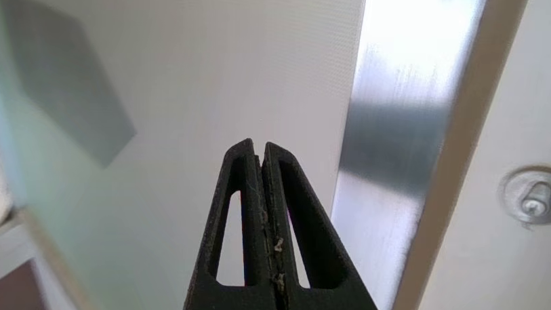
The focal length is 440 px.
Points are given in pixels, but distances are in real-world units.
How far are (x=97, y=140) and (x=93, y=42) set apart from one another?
0.336 ft

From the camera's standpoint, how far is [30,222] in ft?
2.080

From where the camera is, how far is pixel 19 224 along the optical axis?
668 mm

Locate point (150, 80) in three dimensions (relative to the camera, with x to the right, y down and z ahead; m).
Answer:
(-0.097, -0.058, 0.334)

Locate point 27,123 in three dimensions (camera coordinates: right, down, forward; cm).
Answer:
(-30.8, -3.9, 51.7)

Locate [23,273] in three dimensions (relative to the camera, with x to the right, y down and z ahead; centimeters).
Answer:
(-42.5, 19.9, 69.4)

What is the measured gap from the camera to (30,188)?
0.607 m

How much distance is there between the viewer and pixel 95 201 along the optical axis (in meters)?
0.477

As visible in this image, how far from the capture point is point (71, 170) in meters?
0.488

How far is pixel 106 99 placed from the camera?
1.252 feet

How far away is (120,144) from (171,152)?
7.5cm

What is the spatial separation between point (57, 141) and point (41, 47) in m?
0.112

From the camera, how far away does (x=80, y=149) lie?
453 millimetres

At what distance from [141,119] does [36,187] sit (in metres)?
0.331

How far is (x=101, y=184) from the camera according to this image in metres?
0.451

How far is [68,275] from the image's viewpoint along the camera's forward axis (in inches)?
23.82
